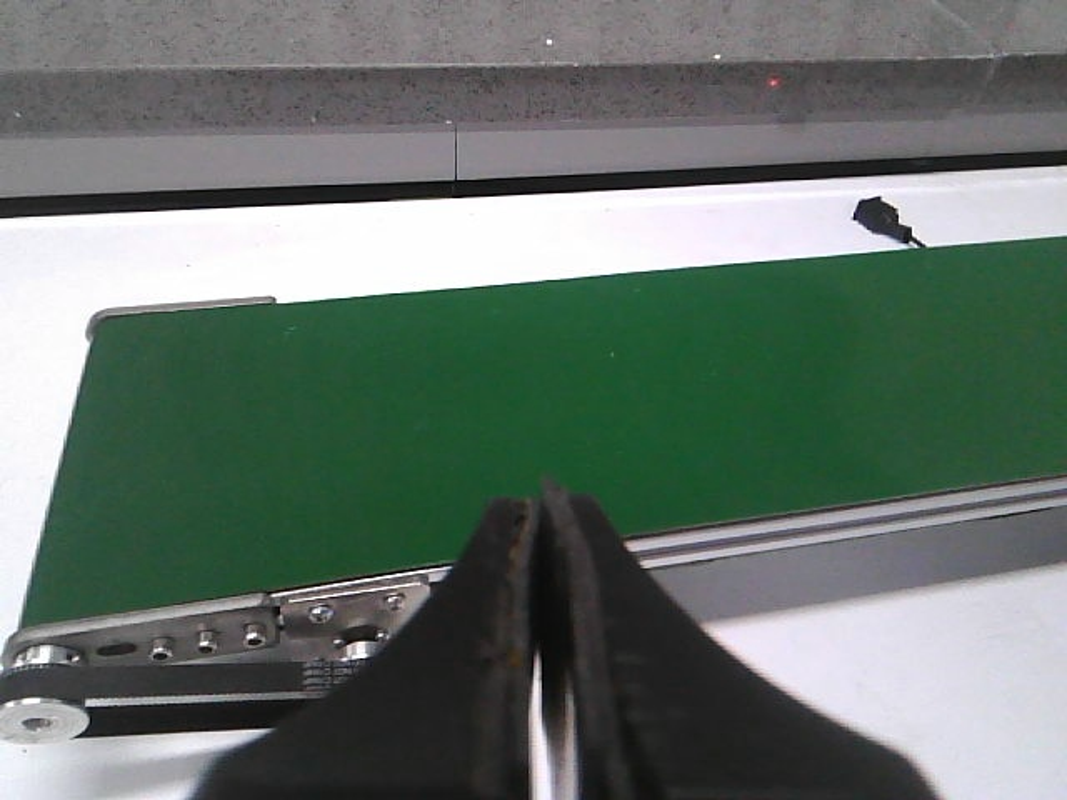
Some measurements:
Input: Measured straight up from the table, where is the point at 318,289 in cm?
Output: 0.0 centimeters
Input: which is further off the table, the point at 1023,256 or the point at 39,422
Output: the point at 1023,256
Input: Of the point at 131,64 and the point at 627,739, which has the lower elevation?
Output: the point at 131,64
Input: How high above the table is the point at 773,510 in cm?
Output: 6.6 centimeters
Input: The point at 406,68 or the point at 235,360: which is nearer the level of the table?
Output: the point at 235,360
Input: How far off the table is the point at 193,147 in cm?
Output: 4.1 centimeters
